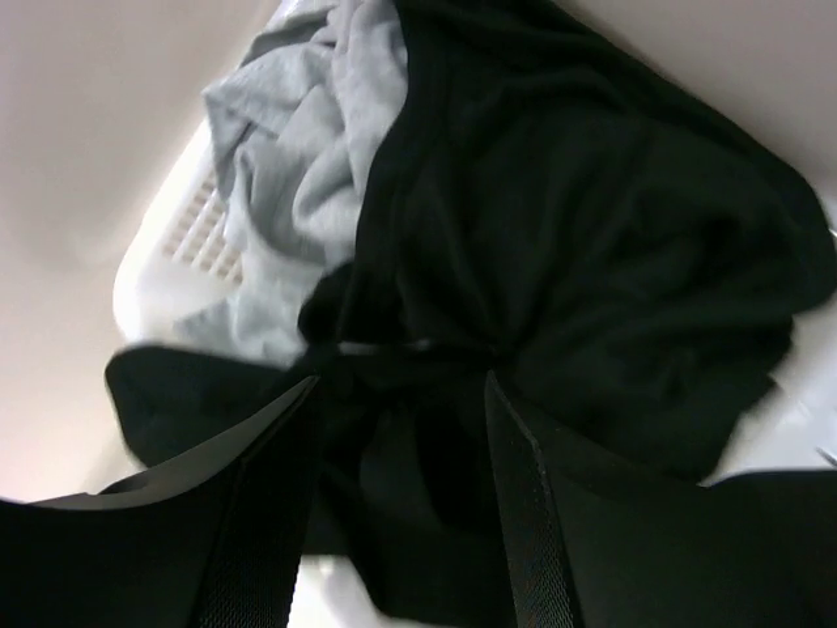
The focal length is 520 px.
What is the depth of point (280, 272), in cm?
22.7
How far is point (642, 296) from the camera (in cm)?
17.9
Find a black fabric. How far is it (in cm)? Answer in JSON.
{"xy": [573, 228], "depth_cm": 18.3}
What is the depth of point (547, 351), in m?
0.19
